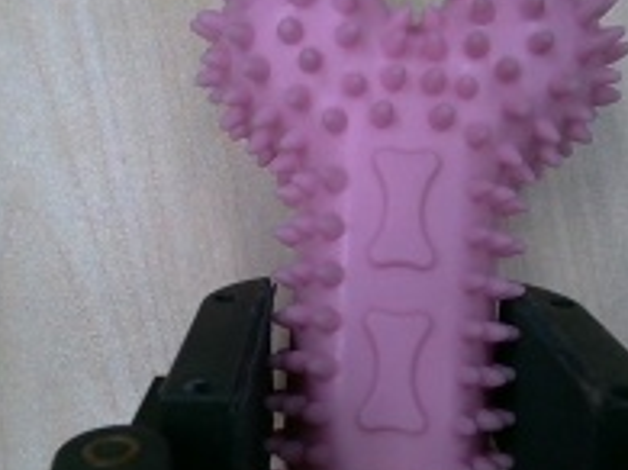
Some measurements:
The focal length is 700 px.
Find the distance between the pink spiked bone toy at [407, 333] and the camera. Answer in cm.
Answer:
7.3 centimetres from the camera.
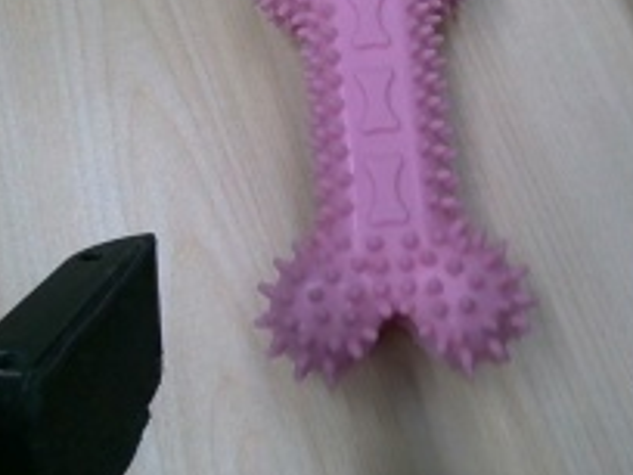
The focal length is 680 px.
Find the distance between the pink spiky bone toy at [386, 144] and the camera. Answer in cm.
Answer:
14.5 centimetres from the camera.
